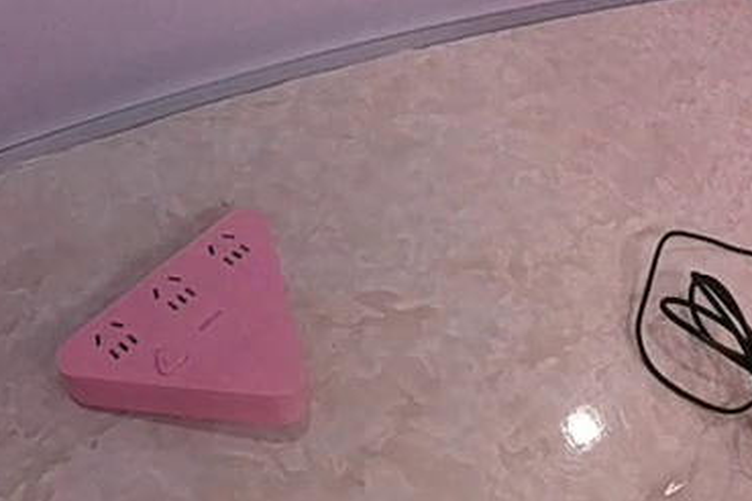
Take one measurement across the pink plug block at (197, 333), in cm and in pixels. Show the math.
True size ~ 12.6 cm
Edge pixels: (60, 368), (290, 310)
Size in pixels = sqrt((290 - 60)**2 + (368 - 310)**2) = 237 px
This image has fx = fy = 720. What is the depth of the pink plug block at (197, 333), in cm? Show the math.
Distance from the camera = focal length * true size / size in pixels = 720 * 12.6 / 237 = 38.3 cm
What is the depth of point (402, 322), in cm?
42.9
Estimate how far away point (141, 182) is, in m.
0.48
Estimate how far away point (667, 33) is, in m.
0.62
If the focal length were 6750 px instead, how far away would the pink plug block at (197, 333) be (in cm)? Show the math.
Distance from the camera = focal length * true size / size in pixels = 6750 * 12.6 / 237 = 358.9 cm
